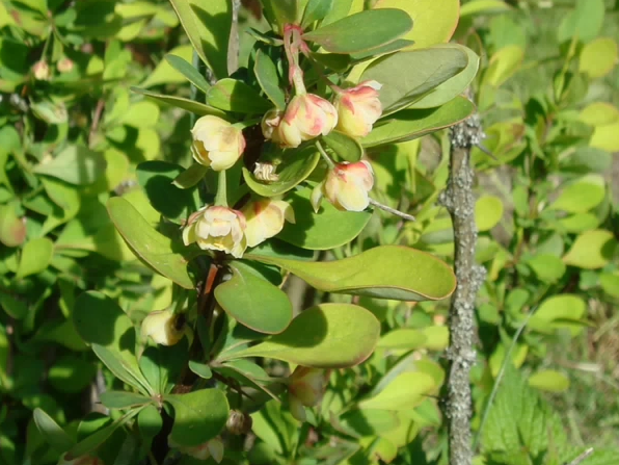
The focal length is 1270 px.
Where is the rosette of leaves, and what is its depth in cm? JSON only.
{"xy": [265, 171], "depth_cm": 14.0}
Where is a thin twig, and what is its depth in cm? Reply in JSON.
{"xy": [461, 323], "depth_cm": 18.5}
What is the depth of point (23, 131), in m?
0.235
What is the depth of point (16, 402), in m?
0.237
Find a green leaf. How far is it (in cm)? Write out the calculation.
Pixel: (374, 274)
Edges: (246, 256), (455, 280)
Size in pixels = sqrt((455 - 246)**2 + (280 - 256)**2) = 210 px
True size ~ 2.4 cm
Distance = focal length * true size / size in pixels = 1270 * 2.4 / 210 = 14.5 cm
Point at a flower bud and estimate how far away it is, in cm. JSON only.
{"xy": [216, 230], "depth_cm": 13.9}
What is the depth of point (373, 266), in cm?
14.4
